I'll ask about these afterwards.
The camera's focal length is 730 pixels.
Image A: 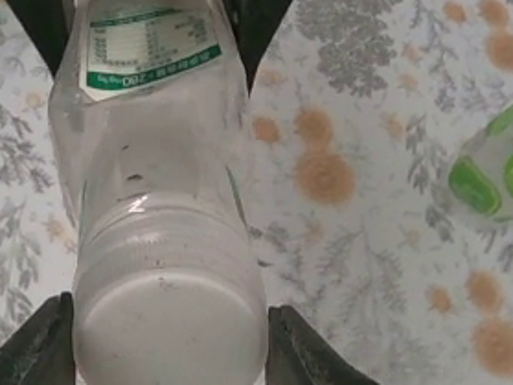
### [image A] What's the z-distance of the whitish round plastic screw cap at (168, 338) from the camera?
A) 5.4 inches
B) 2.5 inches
A

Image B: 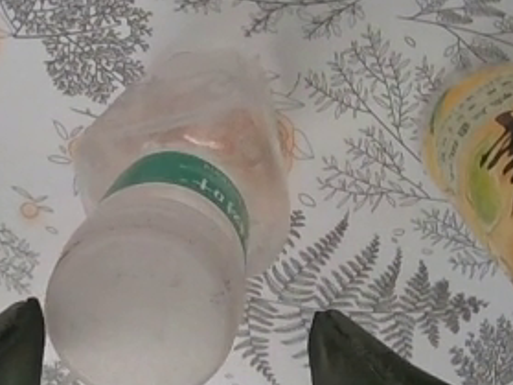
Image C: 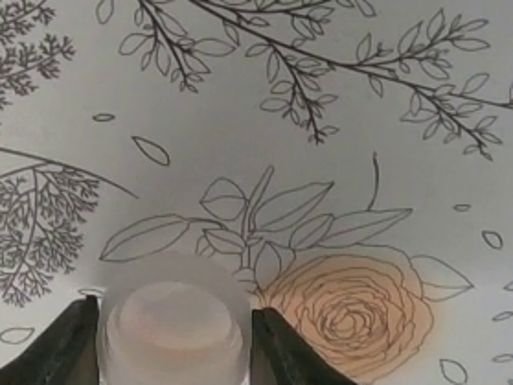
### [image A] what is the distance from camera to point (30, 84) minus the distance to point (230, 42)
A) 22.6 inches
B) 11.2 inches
B

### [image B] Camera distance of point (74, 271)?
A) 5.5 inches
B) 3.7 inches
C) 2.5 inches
A

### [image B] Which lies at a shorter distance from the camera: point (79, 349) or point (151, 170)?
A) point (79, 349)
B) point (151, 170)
A

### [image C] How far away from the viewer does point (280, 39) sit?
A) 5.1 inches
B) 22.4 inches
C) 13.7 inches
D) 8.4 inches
A

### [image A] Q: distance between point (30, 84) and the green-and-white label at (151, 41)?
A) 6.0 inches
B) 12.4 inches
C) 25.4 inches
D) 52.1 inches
B

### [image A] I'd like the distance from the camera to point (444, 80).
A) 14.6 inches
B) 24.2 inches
B

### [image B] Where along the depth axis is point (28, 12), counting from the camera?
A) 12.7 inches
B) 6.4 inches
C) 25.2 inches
A

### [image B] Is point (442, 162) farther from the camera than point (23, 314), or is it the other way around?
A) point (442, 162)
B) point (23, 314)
A

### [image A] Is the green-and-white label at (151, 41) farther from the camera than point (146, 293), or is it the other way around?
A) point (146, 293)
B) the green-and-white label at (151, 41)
B

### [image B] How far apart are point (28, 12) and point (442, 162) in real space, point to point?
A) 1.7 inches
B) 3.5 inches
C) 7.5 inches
C

